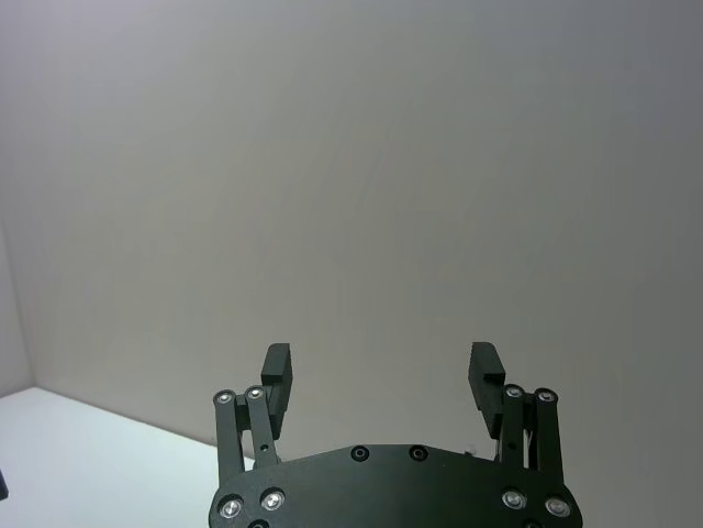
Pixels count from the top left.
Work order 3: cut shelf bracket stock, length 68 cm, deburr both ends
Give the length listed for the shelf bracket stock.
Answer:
68 cm
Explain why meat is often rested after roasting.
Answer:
Resting lets the juices settle back through the meat, so less is lost when it is carved.
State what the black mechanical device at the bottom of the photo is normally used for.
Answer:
Gripping and holding objects
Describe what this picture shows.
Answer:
A black two-fingered gripper is open in front of a plain grey surface, with a bright white area at the lower left.
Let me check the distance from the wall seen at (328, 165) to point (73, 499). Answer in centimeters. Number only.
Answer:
41.0
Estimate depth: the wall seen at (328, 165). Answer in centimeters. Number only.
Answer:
35.0
